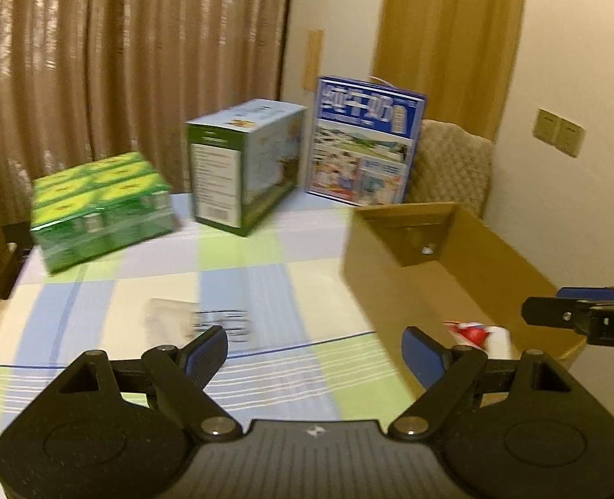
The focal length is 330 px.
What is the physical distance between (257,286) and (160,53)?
1.260 m

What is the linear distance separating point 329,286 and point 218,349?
0.403 meters

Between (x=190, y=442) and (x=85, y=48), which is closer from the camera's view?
(x=190, y=442)

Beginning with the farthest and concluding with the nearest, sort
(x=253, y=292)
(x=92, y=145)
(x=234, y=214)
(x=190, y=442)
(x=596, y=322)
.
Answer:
1. (x=92, y=145)
2. (x=234, y=214)
3. (x=253, y=292)
4. (x=596, y=322)
5. (x=190, y=442)

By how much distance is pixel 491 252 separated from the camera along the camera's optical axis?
1.543 ft

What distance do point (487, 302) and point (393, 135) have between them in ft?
1.233

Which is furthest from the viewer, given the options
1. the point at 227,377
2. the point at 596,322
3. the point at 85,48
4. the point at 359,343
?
the point at 85,48

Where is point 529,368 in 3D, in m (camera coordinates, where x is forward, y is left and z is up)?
(0.073, -0.063, -0.034)

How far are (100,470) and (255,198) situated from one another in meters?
0.581

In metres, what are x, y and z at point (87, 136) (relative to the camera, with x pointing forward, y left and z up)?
(1.190, 0.999, 0.510)

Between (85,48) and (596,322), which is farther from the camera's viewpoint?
(85,48)

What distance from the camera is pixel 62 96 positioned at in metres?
1.059

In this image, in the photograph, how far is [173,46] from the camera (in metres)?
1.134

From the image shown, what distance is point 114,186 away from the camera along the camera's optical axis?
53.0 centimetres

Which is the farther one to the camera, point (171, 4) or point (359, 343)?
point (171, 4)

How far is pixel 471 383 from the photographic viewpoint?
75 millimetres

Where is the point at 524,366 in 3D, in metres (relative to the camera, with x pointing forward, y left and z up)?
(0.075, -0.062, -0.034)

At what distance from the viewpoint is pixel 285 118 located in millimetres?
613

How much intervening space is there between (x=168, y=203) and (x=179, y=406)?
55.2cm

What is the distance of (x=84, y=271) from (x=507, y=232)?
1131 mm

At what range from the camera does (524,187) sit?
84.0cm

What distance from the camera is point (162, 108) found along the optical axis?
1.291m

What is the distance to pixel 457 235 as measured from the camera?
21.44 inches
